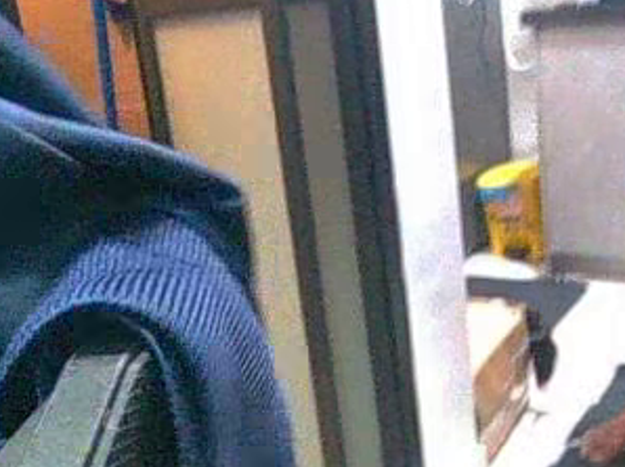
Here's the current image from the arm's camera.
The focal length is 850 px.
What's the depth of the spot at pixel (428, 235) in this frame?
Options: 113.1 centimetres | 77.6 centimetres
113.1 centimetres
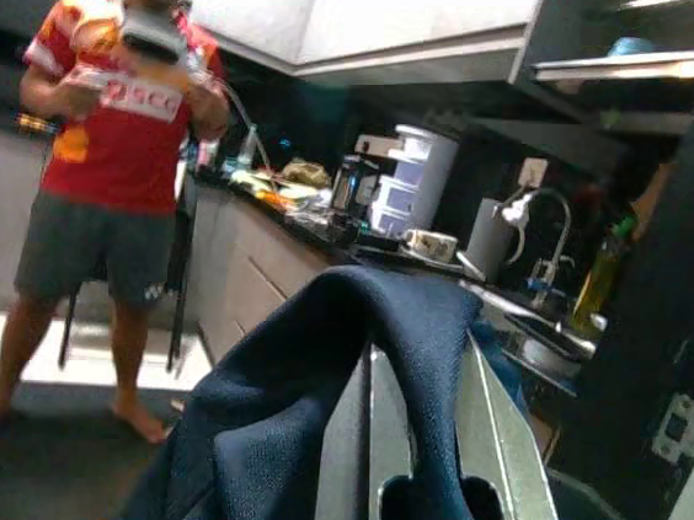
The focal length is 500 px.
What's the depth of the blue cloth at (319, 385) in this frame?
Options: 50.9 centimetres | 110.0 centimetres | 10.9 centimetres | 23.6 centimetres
10.9 centimetres
